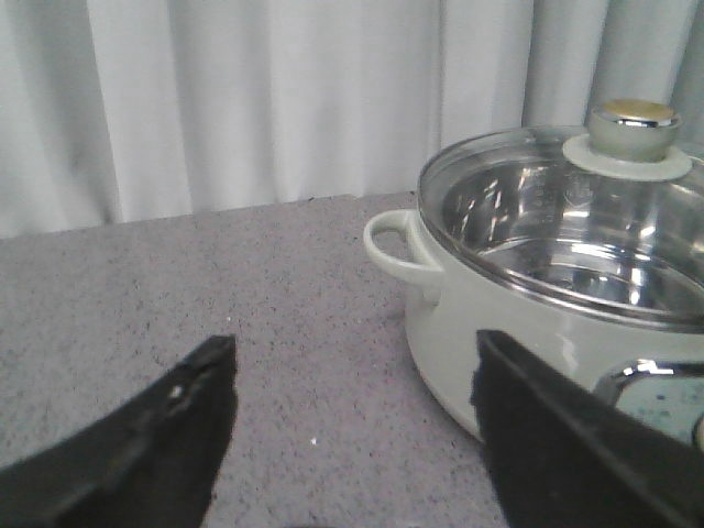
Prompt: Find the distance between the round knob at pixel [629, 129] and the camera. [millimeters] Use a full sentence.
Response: The camera is separated from the round knob at pixel [629, 129] by 299 mm.

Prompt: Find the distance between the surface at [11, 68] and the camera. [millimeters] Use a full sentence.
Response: The camera is separated from the surface at [11, 68] by 518 mm.

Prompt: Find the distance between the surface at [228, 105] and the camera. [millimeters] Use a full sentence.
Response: The camera is separated from the surface at [228, 105] by 590 mm.

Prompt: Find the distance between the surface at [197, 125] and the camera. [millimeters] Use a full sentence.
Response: The camera is separated from the surface at [197, 125] by 590 mm.

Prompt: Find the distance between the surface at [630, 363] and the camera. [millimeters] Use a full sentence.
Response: The camera is separated from the surface at [630, 363] by 255 mm.

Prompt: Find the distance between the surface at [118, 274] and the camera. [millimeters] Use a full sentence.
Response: The camera is separated from the surface at [118, 274] by 529 mm.

